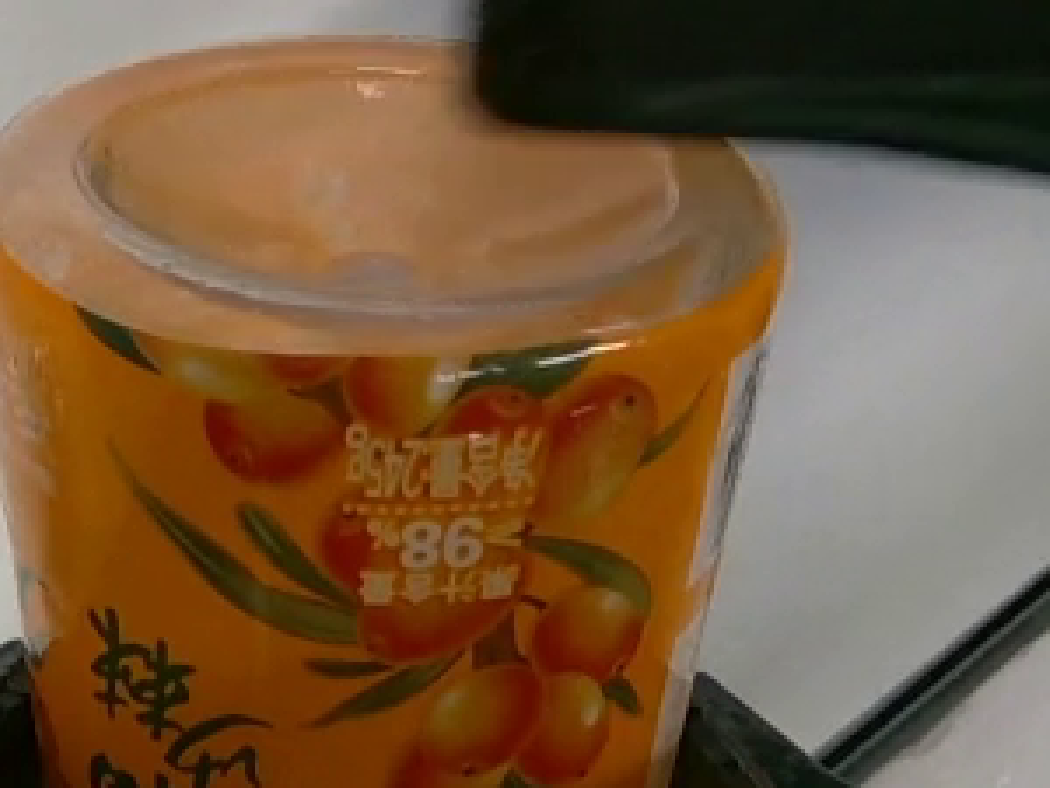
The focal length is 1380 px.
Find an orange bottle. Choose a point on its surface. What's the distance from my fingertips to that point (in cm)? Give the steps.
Where the fingertips would meet: pixel (356, 692), depth ≈ 14.9 cm
Orange bottle: pixel (369, 376), depth ≈ 8.3 cm
Ahead = object depth − fingertip depth = 8.3 − 14.9 = -6.6 cm
Right of the fingertips ≈ 0.3 cm
Down from the fingertips ≈ -2.6 cm
Total distance = √(ahead² + right² + down²) = √((-6.6)² + 0.3² + (-2.6)²) = 7.1 cm
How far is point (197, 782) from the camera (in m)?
0.104
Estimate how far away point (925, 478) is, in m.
0.338
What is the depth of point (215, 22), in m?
0.289
